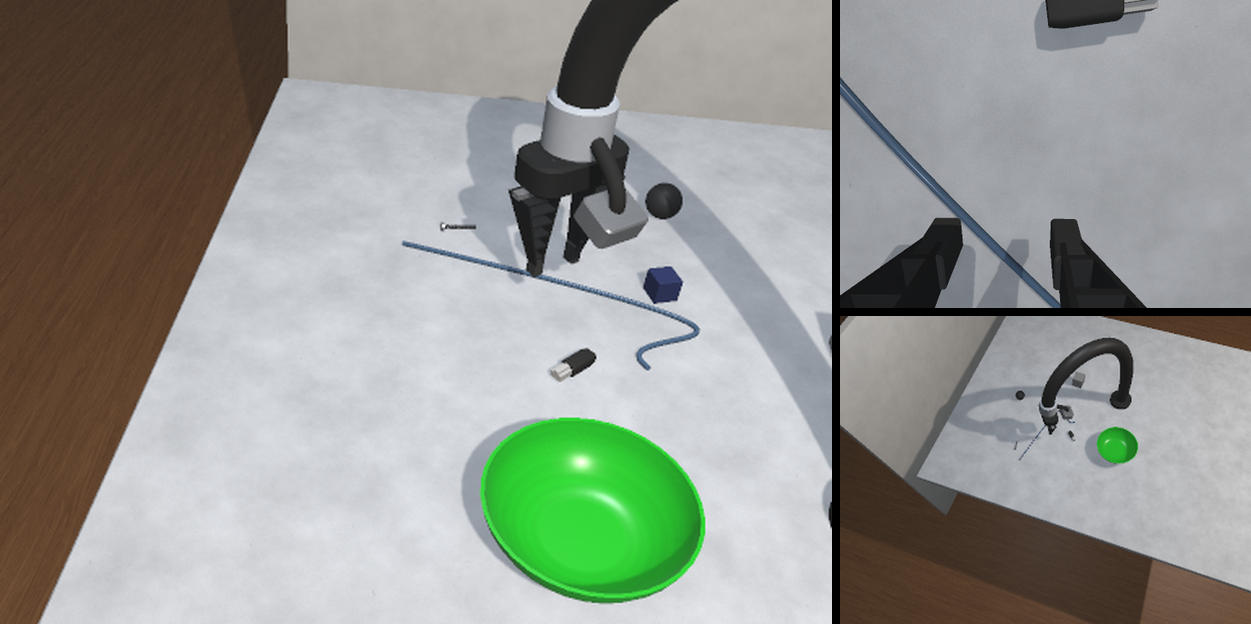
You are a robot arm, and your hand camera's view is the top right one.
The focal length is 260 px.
<question>Please estimate how far the spot at column 1153, row 155 lies from the spot at column 896, row 49. [mm] Format: JSON</question>
<answer>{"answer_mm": 138}</answer>
<question>From the camera's point of view, is the spot at column 1171, row 153 or the plug @ column 1092, row 11 farther away? Format: JSON</question>
<answer>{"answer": "spot at column 1171, row 153"}</answer>
<question>The spot at column 1236, row 44 is less than 70 mm from camera, true? Format: JSON</question>
<answer>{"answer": false}</answer>
